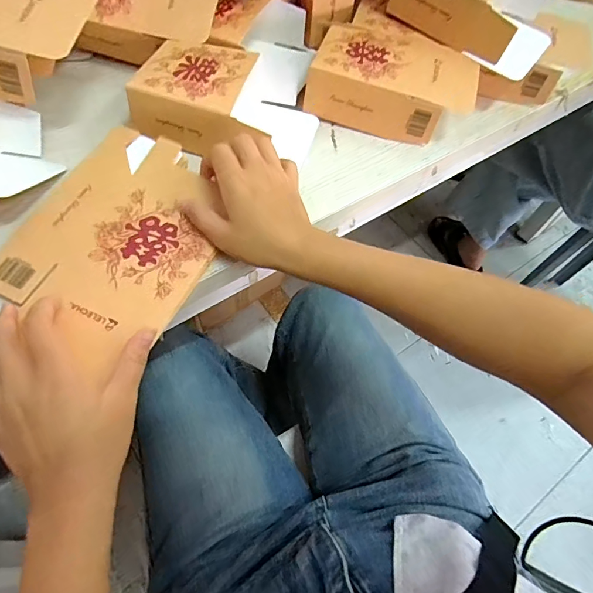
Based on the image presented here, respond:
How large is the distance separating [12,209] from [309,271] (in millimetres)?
269

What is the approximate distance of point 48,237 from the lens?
33.8 centimetres

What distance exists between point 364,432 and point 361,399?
0.039m

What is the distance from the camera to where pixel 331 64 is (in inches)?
16.72

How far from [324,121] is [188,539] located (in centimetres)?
44.5

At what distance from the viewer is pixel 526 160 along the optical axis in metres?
0.886

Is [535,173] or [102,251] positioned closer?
[102,251]

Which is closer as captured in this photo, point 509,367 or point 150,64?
point 509,367

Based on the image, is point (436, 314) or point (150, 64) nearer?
point (436, 314)

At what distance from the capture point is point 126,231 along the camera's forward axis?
346mm

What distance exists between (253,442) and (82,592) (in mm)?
260

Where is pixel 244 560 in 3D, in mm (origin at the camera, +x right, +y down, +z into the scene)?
(-46, 233, 372)

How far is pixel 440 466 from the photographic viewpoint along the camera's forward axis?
431 mm

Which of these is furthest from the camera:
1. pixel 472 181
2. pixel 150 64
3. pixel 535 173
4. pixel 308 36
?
pixel 472 181

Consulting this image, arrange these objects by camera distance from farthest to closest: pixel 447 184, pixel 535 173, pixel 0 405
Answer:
pixel 447 184 > pixel 535 173 > pixel 0 405

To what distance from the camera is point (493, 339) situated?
28.1 cm

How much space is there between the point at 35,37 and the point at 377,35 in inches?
13.14

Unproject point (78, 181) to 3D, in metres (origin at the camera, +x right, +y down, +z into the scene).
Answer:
(-0.188, -0.099, 0.364)

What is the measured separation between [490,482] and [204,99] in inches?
38.52

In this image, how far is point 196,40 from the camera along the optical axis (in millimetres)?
437

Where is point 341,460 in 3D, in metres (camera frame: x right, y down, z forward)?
(0.050, 0.182, 0.469)

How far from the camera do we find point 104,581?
23.5 centimetres

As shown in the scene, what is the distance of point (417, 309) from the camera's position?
0.300 meters
